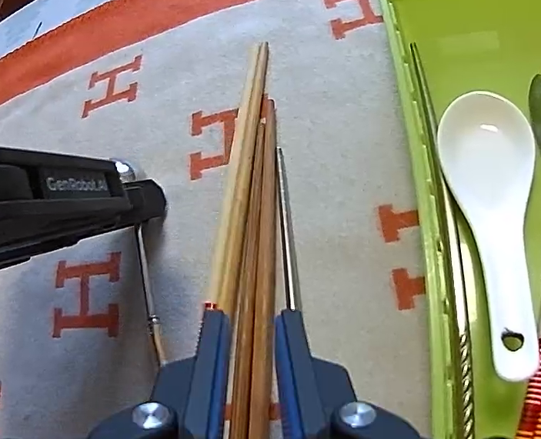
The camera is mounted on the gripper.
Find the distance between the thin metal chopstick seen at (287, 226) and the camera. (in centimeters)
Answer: 20.2
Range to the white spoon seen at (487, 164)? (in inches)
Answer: 6.7
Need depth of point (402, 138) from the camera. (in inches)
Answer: 7.9
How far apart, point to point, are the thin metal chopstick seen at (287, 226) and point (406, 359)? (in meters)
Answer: 0.076
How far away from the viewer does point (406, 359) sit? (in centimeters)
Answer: 16.2
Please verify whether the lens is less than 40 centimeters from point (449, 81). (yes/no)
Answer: yes
